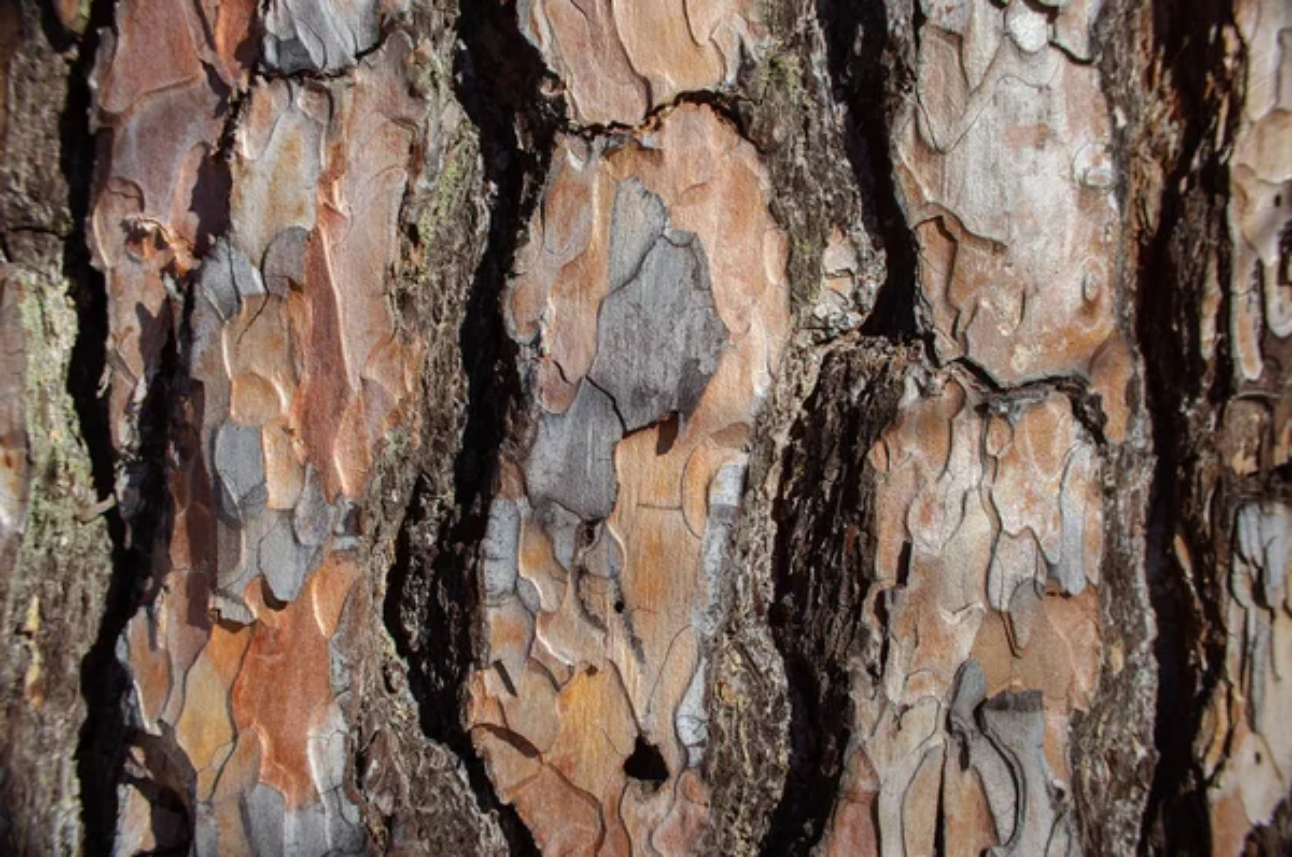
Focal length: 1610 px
the flaking bark piece located at (659, 334) physical width:
2.6 cm
